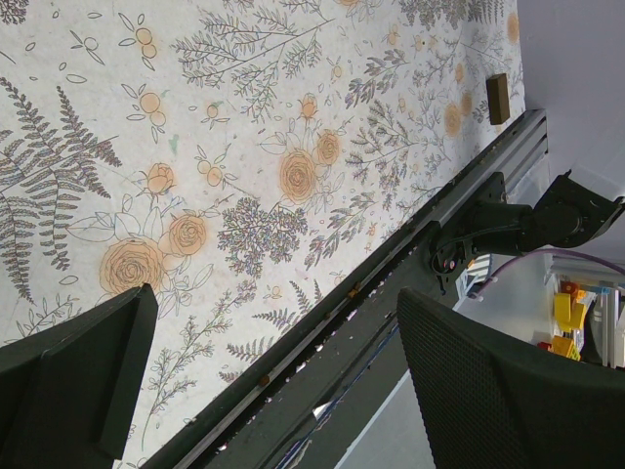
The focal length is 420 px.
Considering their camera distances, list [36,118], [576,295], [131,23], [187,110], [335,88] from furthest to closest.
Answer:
[576,295] > [335,88] > [187,110] > [131,23] > [36,118]

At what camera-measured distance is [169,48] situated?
0.244 metres

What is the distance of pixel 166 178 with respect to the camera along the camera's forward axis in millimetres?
250

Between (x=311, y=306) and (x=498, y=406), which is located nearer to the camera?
(x=498, y=406)

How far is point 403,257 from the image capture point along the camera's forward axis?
453 mm

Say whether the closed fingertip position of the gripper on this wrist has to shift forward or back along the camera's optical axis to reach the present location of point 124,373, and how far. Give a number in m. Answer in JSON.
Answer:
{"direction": "back", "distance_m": 0.033}

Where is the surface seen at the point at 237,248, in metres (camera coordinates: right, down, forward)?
(-0.053, 0.010, 0.294)

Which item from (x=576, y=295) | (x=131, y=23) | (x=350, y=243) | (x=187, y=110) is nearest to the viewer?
(x=131, y=23)

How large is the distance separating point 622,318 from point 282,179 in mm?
1187

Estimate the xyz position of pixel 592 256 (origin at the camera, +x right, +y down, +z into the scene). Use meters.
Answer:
(0.494, 0.039, 0.778)

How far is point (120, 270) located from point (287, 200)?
13.7 cm

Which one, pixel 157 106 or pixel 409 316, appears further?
pixel 157 106

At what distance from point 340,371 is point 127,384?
29.7 centimetres

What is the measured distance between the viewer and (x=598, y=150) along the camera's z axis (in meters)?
0.441

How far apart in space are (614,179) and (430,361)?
0.418m

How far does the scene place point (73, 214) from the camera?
213 millimetres

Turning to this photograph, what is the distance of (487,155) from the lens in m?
0.590

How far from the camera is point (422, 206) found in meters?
0.479

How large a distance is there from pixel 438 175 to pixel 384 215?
0.115m

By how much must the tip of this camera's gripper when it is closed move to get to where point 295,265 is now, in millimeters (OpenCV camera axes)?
(0, 4, 189)

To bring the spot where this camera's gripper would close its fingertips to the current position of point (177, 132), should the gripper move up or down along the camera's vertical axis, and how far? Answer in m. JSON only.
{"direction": "up", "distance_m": 0.083}

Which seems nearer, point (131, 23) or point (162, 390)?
point (131, 23)

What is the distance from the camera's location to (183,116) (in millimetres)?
255

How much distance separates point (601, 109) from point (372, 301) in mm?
542

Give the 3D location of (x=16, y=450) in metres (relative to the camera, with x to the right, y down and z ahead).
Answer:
(-0.051, 0.037, 0.067)

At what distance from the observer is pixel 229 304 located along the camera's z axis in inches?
11.54

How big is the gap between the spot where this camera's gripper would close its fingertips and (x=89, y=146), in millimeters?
142
